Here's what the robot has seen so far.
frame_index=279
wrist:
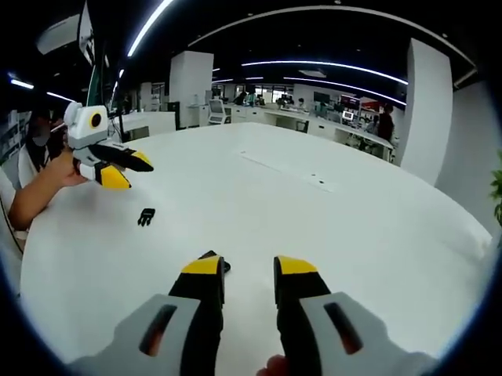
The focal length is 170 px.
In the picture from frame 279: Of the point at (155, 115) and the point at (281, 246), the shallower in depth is the point at (281, 246).
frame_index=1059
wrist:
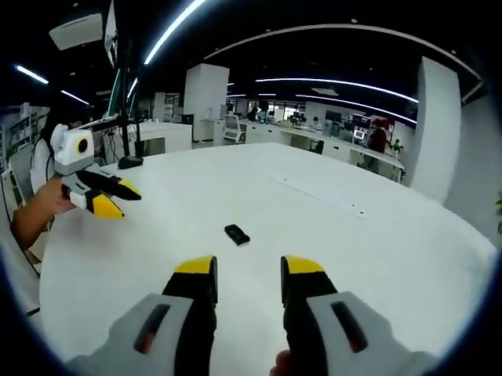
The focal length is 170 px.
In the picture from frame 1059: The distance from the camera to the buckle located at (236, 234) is 23.5 cm.
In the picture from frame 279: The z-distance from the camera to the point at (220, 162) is 38.0 cm.
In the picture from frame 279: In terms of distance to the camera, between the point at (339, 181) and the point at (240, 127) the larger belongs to the point at (240, 127).
